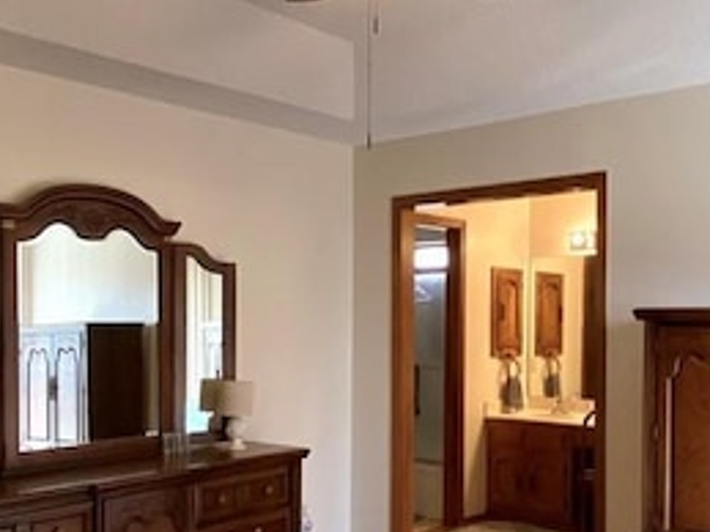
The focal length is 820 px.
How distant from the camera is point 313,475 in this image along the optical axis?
470cm

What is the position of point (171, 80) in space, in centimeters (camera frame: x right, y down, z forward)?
(-78, -79, 377)

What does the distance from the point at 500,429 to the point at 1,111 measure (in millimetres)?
3716

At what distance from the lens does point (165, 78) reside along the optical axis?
147 inches

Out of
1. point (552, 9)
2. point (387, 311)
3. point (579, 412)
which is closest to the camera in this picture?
point (552, 9)

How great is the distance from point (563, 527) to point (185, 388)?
2.86 m

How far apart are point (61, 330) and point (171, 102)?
1.21 meters

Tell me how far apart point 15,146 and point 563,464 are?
12.4ft

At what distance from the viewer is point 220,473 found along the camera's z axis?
3656 millimetres

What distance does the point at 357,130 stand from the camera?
4.59 m

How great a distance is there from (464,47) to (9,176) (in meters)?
2.01

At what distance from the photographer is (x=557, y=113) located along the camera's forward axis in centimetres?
402

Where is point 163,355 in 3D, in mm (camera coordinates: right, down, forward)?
(-892, 439, 4002)

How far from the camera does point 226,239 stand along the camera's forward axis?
434 cm

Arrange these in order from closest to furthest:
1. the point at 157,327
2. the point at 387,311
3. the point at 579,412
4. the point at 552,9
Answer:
the point at 552,9
the point at 157,327
the point at 387,311
the point at 579,412

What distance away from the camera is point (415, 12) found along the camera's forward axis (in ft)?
11.4

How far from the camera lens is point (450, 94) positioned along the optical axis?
4.01 metres

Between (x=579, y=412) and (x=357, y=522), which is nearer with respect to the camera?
(x=357, y=522)

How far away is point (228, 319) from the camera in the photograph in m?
4.30

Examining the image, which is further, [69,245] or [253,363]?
[253,363]

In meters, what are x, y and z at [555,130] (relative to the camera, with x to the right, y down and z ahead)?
(1.01, -0.67, 4.04)

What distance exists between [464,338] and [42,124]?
3.03 metres
